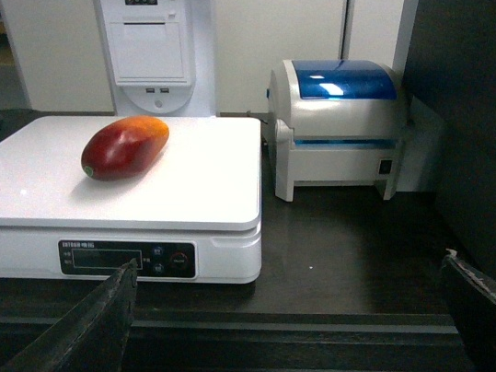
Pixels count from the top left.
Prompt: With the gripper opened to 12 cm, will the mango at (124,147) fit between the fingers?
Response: yep

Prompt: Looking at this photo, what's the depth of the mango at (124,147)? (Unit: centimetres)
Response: about 38 cm

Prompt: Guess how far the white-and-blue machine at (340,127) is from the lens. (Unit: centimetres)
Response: about 48 cm

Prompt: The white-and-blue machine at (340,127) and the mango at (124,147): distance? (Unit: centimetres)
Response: about 27 cm

